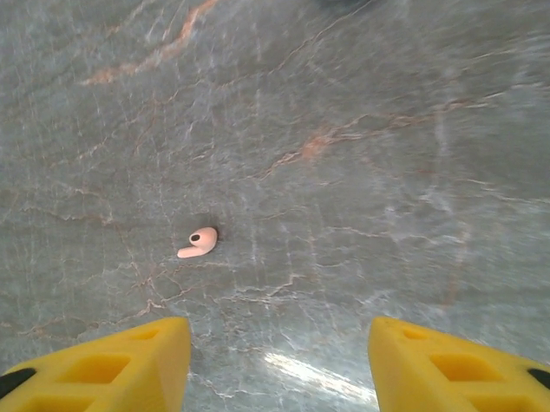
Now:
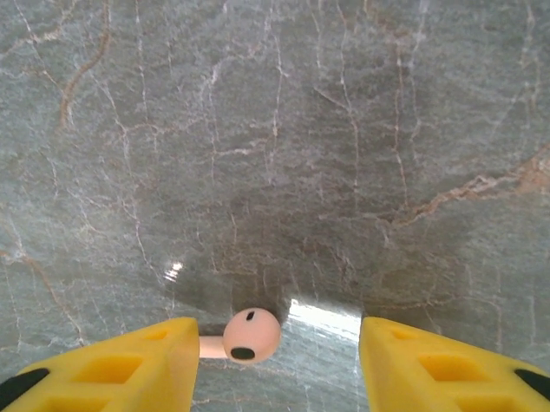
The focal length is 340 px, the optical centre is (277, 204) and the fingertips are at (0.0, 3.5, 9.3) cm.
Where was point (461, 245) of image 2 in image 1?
[286, 184]
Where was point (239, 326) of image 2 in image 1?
[199, 235]
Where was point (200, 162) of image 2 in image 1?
[186, 163]
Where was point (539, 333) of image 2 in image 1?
[324, 222]
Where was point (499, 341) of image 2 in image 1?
[309, 229]
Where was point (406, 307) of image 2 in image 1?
[269, 218]
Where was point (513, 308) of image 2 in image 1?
[311, 211]
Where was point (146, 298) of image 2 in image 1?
[163, 233]
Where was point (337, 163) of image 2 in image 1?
[236, 156]
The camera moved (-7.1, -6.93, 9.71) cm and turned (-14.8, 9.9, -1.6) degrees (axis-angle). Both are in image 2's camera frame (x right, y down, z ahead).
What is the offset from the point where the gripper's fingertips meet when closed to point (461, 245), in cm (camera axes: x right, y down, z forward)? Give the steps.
In image 1: (286, 184)
Lens distortion: small
With the camera's turn undone = (286, 184) rotated by (14.8, -9.9, 1.6) degrees = (227, 91)
Disparity in x = 227 - 461 = -234 px
Pixels from centre = 227 - 277 = -50 px
Depth = (focal length × move right - pixels from centre × move ahead) / disparity = (340 × (-7.1) - (-50) × 9.71) / (-234) = (-2414 - (-485.5)) / (-234) = -1928.5 / (-234) = 8.2 cm
Right of the camera = (x - centre x) × depth / focal length = (461 - 277) × 8.2 / 340 = 4.4 cm
Down from the camera = (y - centre y) × depth / focal length = (245 - 204) × 8.2 / 340 = 1.0 cm
Offset = (right, down, depth) - fingertips = (4.4, 1.0, 8.2) - (0.0, 3.5, 9.3) = (4.4, -2.5, -1.1) cm
Is that point where the fingertips would close? no
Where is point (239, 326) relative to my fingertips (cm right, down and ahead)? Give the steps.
In image 1: (199, 235)
Lens distortion: small
With the camera's turn undone = (199, 235) rotated by (14.8, -9.9, 1.6) degrees = (133, 142)
Disparity in y = 142 - 326 = -184 px
Pixels from centre = 142 - 204 = -62 px
Depth = (focal length × move down - pixels from centre × move ahead) / disparity = (340 × (-6.93) - (-62) × 9.71) / (-184) = (-2356.2 - (-602.02)) / (-184) = -1754.18 / (-184) = 9.5 cm
Right of the camera = (x - centre x) × depth / focal length = (239 - 277) × 9.5 / 340 = -1.1 cm
Down from the camera = (y - centre y) × depth / focal length = (326 - 204) × 9.5 / 340 = 3.4 cm
Offset = (right, down, depth) - fingertips = (-1.1, 3.4, 9.5) - (0.0, 3.5, 9.3) = (-1.1, -0.1, 0.2) cm
Is that point where the fingertips would close? yes
